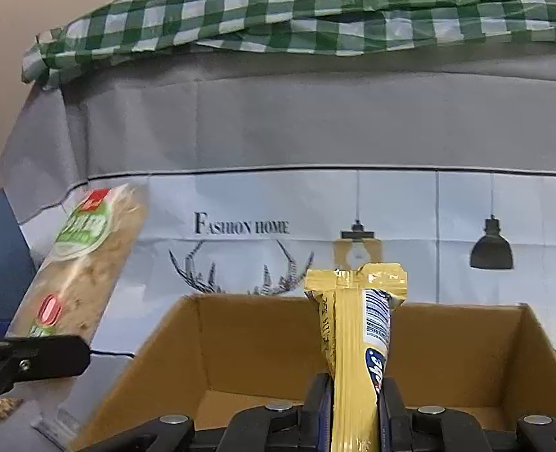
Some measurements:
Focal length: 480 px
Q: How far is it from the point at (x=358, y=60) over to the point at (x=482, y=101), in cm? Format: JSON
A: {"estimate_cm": 16.2}
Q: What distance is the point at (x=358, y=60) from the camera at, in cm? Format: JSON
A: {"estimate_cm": 57.0}
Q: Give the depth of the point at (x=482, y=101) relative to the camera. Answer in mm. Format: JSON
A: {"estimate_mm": 542}
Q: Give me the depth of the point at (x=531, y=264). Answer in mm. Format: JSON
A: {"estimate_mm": 520}
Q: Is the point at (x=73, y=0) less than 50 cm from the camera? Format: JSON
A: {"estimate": false}
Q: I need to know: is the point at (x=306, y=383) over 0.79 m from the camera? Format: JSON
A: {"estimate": false}
